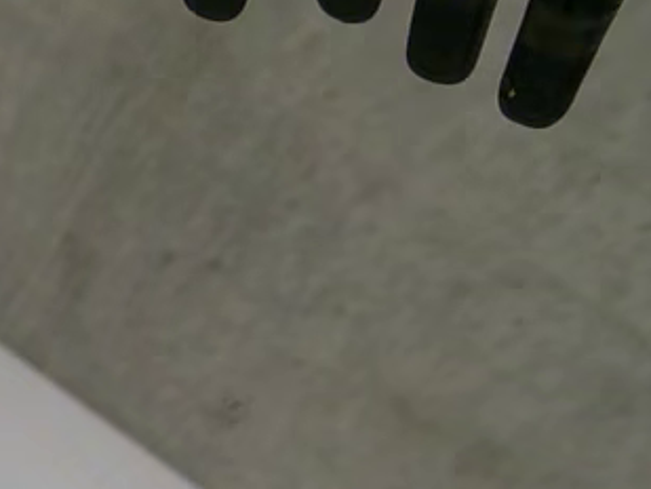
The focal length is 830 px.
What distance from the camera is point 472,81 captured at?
2.146 ft

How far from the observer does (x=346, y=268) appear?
671 millimetres

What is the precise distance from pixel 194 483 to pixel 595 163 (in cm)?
40.3

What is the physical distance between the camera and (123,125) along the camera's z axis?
690 millimetres

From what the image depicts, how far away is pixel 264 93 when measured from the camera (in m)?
0.674

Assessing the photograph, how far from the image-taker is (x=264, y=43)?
0.673 meters

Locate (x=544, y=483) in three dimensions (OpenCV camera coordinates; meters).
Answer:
(0.166, 0.184, 0.657)

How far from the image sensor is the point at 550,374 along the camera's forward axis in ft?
2.145

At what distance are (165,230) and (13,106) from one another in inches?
6.93

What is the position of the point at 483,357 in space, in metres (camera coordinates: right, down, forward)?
(0.119, 0.087, 0.660)

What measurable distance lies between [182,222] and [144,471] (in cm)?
20.8

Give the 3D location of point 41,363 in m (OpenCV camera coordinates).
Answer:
(-0.252, 0.105, 0.707)

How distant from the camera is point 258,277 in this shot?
2.230 ft

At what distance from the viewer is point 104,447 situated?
2.130 ft

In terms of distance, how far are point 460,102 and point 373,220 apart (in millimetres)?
108

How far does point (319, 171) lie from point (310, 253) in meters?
0.065

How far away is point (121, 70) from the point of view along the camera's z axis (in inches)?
27.10

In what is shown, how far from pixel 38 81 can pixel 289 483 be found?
1.323 feet
